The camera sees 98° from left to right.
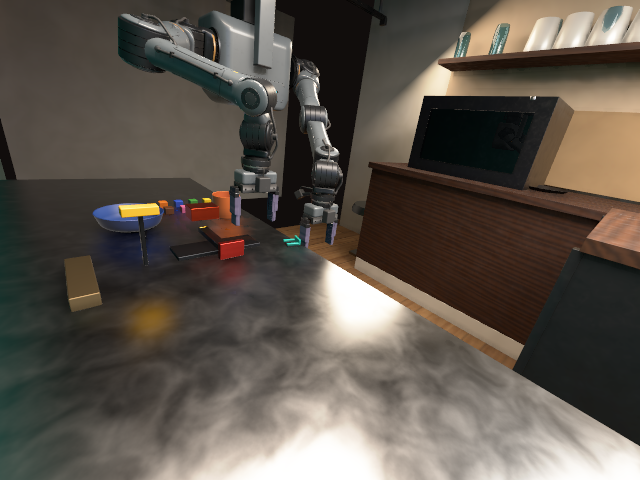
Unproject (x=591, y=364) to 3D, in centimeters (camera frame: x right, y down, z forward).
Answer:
(72.3, 33.1, 74.4)

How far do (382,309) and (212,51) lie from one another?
981mm

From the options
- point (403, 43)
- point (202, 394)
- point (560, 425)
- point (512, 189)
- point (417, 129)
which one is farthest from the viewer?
point (403, 43)

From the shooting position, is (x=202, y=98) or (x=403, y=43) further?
(x=202, y=98)

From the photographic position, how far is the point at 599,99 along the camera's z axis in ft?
6.474

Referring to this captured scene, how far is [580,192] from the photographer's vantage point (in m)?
2.132

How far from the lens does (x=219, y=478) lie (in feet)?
0.872

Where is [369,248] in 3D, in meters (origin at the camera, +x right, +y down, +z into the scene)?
(0.473, 0.081, 2.671)

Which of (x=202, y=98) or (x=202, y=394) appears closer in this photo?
(x=202, y=394)

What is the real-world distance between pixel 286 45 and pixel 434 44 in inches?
94.33

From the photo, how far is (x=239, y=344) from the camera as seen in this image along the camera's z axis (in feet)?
1.399

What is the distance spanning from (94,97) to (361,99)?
3076 mm

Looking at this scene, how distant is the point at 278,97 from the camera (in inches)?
44.35

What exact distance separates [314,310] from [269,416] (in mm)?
220

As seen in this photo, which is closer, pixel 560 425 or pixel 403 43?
pixel 560 425

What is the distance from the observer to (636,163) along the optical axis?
1.884 meters

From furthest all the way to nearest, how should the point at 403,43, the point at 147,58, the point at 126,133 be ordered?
the point at 126,133, the point at 403,43, the point at 147,58

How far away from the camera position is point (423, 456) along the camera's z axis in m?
0.308

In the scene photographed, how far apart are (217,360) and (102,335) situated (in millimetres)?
178

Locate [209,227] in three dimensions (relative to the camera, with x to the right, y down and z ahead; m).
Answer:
(-0.337, -0.038, 0.853)

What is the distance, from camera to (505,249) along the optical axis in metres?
1.820

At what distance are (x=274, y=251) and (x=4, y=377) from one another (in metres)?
0.507

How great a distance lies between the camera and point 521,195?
167.7 centimetres
